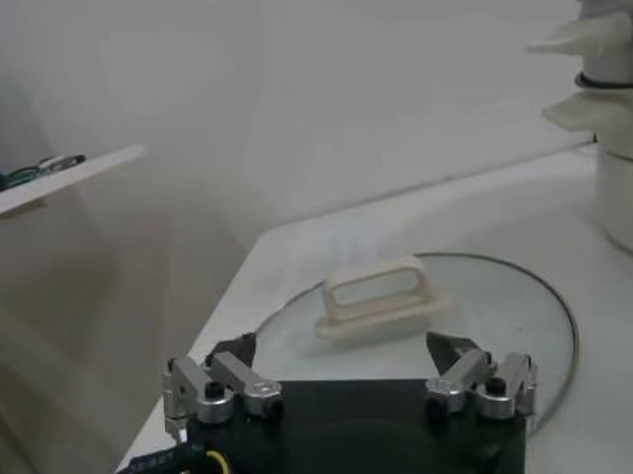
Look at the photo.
shallower of point [101, 309] and point [524, 153]: point [524, 153]
depth reading for point [146, 205]: 77.7 centimeters
closer one (point [469, 174], point [88, 214]): point [469, 174]
point [183, 142]-point [471, 260] closer to camera: point [471, 260]
distance point [183, 142] to point [469, 174]: 48.2 centimeters
